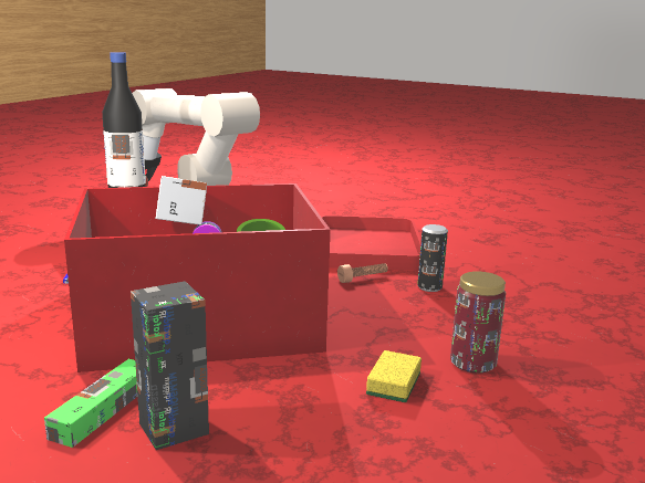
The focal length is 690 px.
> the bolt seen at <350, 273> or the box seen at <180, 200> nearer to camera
The box.
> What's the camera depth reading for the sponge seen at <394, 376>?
Roughly 104.2 centimetres.
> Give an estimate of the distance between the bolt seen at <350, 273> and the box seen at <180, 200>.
Roughly 46.2 centimetres.
